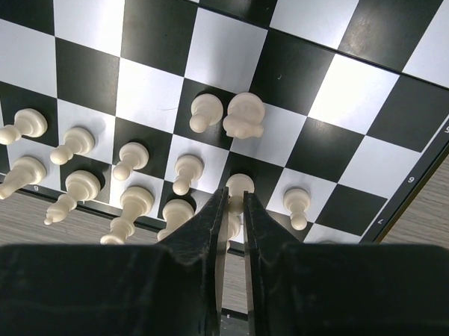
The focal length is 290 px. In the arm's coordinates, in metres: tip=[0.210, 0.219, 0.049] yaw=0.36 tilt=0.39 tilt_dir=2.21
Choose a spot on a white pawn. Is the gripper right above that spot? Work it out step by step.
White pawn: at (31, 124)
Where the gripper would land: (237, 184)
Offset right in the image ≈ -0.110 m
Offset up in the image ≈ 0.031 m
Image right, in the arm's axes = (cos(yaw), sin(yaw)) = (cos(0.36), sin(0.36)) = (0.936, 0.352)
Image up, in the arm's axes = (-sin(yaw), cos(yaw)) = (-0.352, 0.936)
Move = offset right × image right + offset up × image up = -0.110 × (0.936, 0.352) + 0.031 × (-0.352, 0.936) = (-0.114, -0.010) m
Goal = tip + move = (0.210, 0.219) + (-0.114, -0.010) = (0.096, 0.209) m
Length of the move = √((-0.114)² + (-0.010)²) = 0.114 m
Lined up (within 0.02 m)? 0.114 ≥ 0.02, so no
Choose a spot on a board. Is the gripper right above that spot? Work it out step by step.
Board: at (362, 70)
Where the gripper would land: (237, 184)
Offset right in the image ≈ 0.056 m
Offset up in the image ≈ 0.061 m
Image right, in the arm's axes = (cos(yaw), sin(yaw)) = (cos(0.36), sin(0.36)) = (0.936, 0.352)
Image up, in the arm's axes = (-sin(yaw), cos(yaw)) = (-0.352, 0.936)
Move = offset right × image right + offset up × image up = 0.056 × (0.936, 0.352) + 0.061 × (-0.352, 0.936) = (0.031, 0.077) m
Goal = tip + move = (0.210, 0.219) + (0.031, 0.077) = (0.241, 0.296) m
Length of the move = √(0.031² + 0.077²) = 0.083 m
Lined up (within 0.02 m)? 0.083 ≥ 0.02, so no
